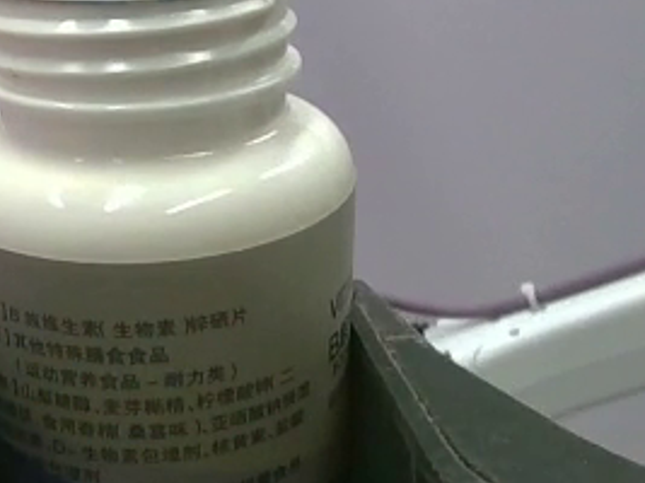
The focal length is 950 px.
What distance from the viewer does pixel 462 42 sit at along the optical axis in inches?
31.56

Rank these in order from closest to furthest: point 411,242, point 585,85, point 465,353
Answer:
point 465,353 < point 585,85 < point 411,242

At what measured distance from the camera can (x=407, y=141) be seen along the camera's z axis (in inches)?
32.81

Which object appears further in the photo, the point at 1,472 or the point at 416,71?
the point at 416,71

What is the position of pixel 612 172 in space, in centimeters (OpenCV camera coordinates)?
(23.6, -5.8, 80.9)

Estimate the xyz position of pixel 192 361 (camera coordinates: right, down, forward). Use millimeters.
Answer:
(-14, 12, 97)

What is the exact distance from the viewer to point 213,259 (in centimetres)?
9.3

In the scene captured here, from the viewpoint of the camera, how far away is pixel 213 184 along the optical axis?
94 mm

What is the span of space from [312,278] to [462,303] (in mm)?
772

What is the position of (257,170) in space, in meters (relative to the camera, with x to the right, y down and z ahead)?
(-0.007, -0.007, 0.097)

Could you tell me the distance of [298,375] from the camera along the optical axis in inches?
4.18

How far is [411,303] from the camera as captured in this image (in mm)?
873

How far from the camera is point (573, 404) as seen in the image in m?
0.49

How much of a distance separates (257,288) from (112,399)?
0.75 inches

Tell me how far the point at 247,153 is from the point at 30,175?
2.2cm

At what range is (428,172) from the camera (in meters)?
0.84

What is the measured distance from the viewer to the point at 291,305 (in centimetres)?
10.1

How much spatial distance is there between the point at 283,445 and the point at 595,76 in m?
0.74

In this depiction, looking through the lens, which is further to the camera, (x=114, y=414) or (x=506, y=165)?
(x=506, y=165)

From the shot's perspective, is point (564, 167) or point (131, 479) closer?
point (131, 479)

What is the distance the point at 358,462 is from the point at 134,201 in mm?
48

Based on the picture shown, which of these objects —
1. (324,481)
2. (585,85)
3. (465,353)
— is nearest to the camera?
(324,481)
